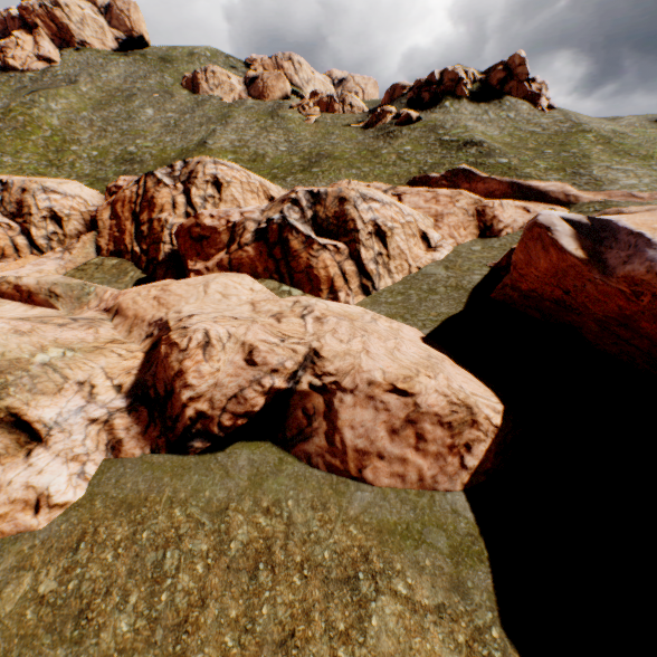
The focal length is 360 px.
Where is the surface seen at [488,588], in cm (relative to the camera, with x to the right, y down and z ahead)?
(437, 707, 955)

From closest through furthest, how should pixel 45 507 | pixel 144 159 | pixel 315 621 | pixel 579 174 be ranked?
pixel 315 621 → pixel 45 507 → pixel 579 174 → pixel 144 159

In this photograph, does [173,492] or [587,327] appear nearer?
[173,492]

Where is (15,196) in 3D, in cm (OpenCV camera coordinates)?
(-2876, -1215, 3366)

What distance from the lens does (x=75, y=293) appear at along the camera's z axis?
24611mm

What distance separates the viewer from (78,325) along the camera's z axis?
1993 cm

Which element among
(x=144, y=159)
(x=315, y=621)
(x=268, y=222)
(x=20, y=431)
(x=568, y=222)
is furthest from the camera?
(x=144, y=159)

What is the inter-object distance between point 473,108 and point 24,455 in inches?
2810

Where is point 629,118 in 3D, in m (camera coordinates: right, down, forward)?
(59.20, -41.15, 69.46)

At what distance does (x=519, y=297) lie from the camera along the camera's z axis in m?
19.6

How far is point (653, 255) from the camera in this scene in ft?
39.5

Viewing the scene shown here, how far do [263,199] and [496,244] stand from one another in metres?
20.9

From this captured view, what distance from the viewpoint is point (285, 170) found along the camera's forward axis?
50181mm

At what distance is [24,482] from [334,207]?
21276mm

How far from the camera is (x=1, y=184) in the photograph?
3386cm

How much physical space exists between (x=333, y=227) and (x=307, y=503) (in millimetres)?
17644

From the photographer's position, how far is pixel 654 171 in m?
34.7

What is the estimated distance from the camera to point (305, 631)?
9.31 metres

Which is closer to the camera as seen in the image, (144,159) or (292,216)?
(292,216)

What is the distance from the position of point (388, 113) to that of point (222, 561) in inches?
2780

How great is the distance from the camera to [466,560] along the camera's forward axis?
10179 mm

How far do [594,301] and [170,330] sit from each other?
60.0ft
